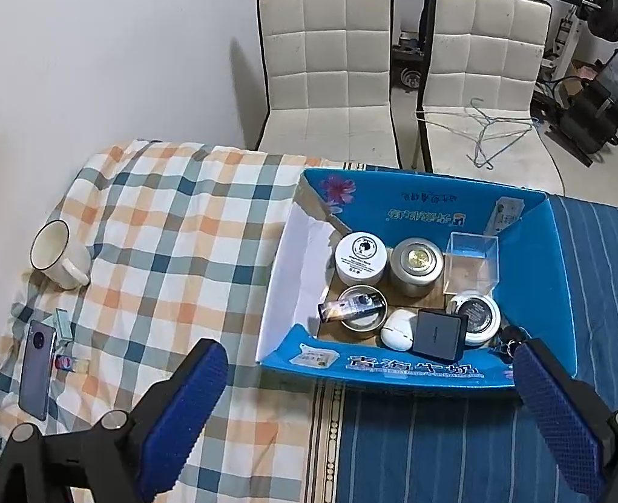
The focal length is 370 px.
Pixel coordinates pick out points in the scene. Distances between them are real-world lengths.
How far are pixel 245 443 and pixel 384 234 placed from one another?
341mm

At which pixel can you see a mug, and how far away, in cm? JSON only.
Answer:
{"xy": [57, 251], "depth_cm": 52.9}

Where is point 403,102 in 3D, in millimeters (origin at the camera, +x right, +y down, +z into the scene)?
(472, -770, 1765)

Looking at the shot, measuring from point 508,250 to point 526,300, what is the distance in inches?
3.35

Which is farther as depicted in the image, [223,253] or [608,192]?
[608,192]

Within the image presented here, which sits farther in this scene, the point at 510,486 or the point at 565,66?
the point at 565,66

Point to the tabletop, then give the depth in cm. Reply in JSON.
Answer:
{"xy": [487, 460], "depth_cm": 37.0}

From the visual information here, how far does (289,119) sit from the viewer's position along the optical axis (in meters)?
1.159

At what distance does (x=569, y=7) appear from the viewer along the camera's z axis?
135.7 centimetres

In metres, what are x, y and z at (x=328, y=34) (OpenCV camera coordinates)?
(0.038, -0.644, 0.975)

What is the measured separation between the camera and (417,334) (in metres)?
0.431

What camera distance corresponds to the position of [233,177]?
24.72 inches

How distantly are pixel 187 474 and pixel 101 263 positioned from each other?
36.0 centimetres

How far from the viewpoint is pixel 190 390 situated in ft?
0.308

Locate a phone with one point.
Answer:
(37, 369)

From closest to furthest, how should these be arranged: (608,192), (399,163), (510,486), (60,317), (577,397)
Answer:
(577,397), (510,486), (60,317), (399,163), (608,192)

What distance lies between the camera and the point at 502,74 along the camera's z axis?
0.988 meters

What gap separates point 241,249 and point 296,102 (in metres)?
0.779

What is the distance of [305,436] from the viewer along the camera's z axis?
0.419 m

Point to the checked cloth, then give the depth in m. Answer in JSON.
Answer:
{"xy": [154, 248], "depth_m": 0.572}

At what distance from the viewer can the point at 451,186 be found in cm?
44.7
